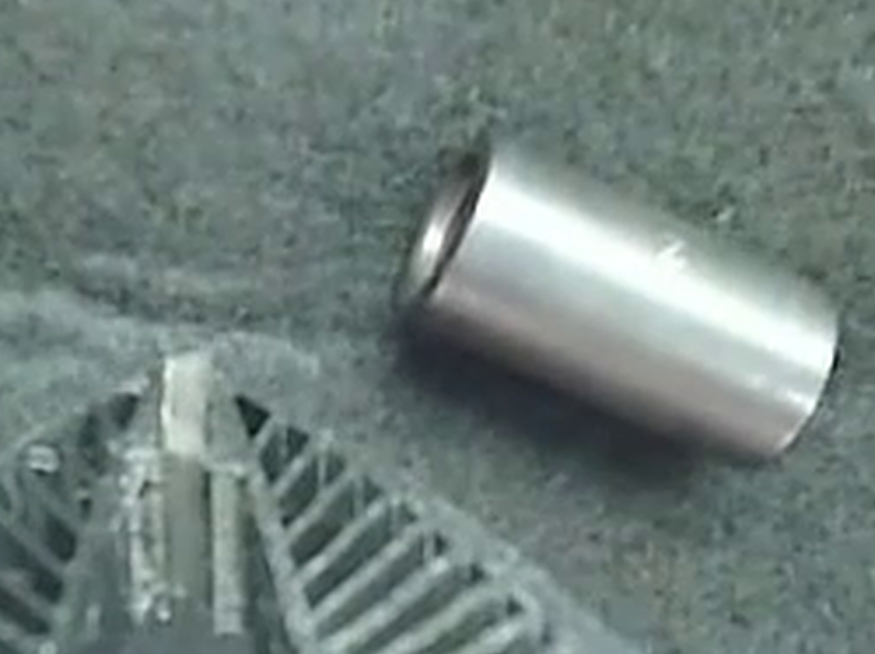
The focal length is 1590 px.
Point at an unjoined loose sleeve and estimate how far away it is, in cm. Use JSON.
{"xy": [621, 299], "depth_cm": 12.7}
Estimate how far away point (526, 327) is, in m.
0.128
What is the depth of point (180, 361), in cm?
13.0
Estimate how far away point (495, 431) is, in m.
0.139
